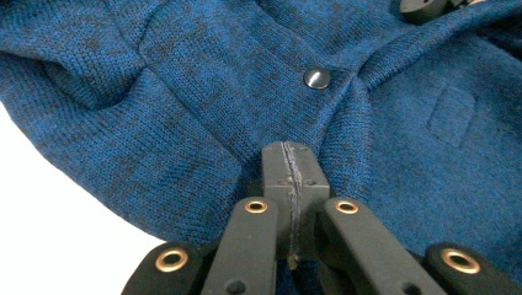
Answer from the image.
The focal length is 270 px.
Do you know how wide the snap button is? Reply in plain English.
The physical width of the snap button comes out to 12 millimetres.

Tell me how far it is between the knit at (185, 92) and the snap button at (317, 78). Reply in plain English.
The distance of the knit from the snap button is about 60 millimetres.

